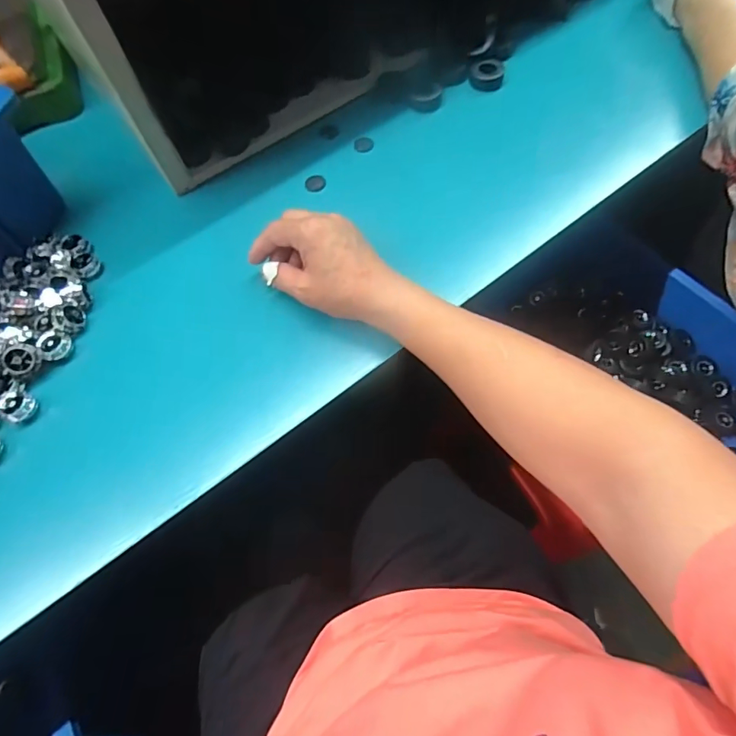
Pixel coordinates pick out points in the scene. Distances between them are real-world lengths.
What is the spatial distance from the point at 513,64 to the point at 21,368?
0.611 m

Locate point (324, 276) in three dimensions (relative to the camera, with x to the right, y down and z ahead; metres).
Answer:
(-0.033, -0.071, 0.345)

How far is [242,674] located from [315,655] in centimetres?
6.9

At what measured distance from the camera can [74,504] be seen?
431mm

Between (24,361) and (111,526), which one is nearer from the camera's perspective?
(24,361)

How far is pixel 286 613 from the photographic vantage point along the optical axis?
1.384 ft

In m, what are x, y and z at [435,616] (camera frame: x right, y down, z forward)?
(0.056, 0.206, 0.367)

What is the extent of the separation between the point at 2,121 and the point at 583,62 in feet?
2.096

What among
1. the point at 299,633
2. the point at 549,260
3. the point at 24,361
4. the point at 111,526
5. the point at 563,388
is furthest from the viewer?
the point at 549,260

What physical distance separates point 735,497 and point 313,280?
0.290 metres

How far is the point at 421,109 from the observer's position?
49.6 cm

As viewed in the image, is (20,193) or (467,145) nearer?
(20,193)

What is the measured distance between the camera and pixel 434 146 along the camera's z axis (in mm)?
491

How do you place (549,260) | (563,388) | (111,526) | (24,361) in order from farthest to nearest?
1. (549,260)
2. (111,526)
3. (24,361)
4. (563,388)

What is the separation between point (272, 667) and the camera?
0.390 metres

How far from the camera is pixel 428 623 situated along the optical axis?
35.7cm

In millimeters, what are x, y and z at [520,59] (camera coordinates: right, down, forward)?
(185, -375, 540)

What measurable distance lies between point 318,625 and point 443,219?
430mm

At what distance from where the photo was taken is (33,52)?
1.748 ft

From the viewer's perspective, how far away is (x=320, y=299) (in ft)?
1.149

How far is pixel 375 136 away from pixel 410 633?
484mm

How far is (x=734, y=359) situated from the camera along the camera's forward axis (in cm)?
62.6

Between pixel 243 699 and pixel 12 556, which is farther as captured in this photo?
pixel 12 556
